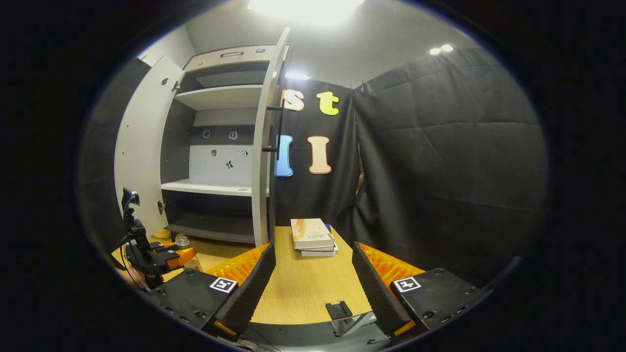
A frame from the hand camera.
Q: Depth of the wooden table located at <293, 288> from the viewer? (Unit: cm) Number only.
A: 43.8
Q: Which is more close to camera, the surface at <370, 209> or the surface at <424, 110>?
A: surface at <424, 110>
Q: How much farther than the surface at <238, 204> is the surface at <312, 72> from the camera? (Unit: cm) Number only.
A: 46.7
